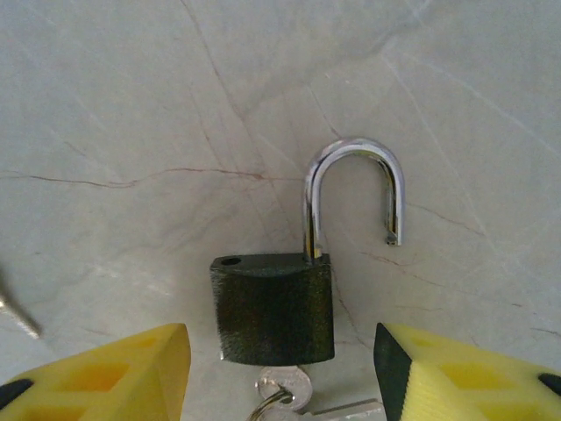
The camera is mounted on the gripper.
### To place a caption next to the small key at <33, 333> inside the gap between the small key at <33, 333> and the gripper, should it sit to the right or left of the small key at <33, 333>?
A) left B) right
B

### Imagine looking back at the camera from the far side of the scene. Would the small key at <33, 333> be on your right or left compared to the dark padlock at <273, 303>?
A) left B) right
B

